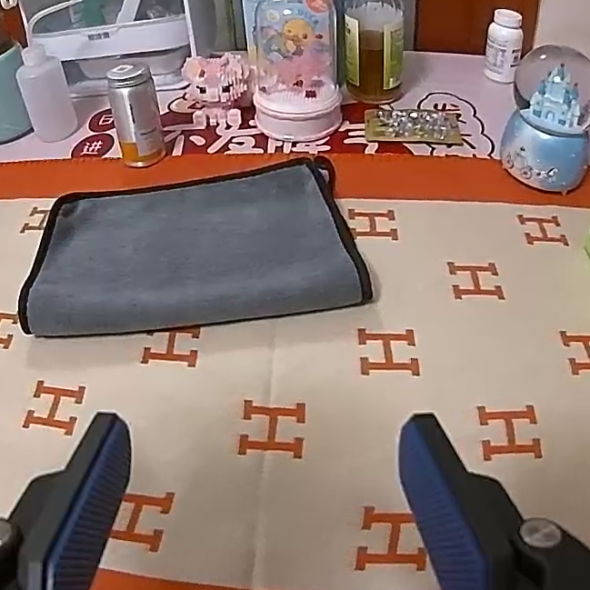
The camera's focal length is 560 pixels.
Which of the snow globe at pixel column 557, row 85 and the pink toy at pixel column 218, row 77 is at the front, depth-wise? Format: JSON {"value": "snow globe"}
How wide is the pink toy at pixel column 218, row 77 from the gripper's point of view, in cm? Format: JSON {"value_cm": 7.5}
